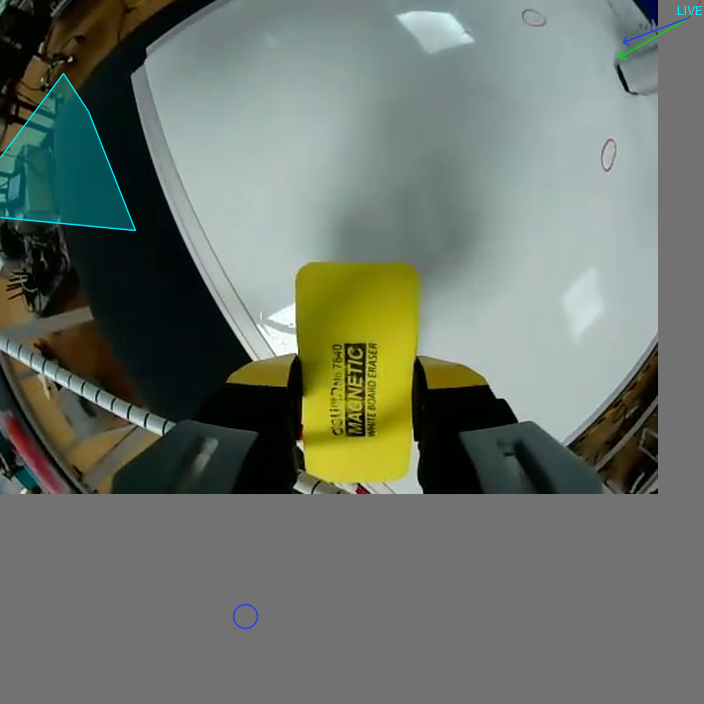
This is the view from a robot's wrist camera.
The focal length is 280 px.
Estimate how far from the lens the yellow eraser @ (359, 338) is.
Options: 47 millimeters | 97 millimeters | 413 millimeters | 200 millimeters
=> 97 millimeters
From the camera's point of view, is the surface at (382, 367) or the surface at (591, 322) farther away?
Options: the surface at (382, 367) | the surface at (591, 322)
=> the surface at (591, 322)
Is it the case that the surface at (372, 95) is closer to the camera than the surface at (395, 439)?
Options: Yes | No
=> No
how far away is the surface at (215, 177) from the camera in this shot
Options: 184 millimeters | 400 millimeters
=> 184 millimeters
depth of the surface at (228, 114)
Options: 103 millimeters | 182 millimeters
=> 182 millimeters
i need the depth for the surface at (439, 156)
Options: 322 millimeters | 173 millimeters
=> 173 millimeters
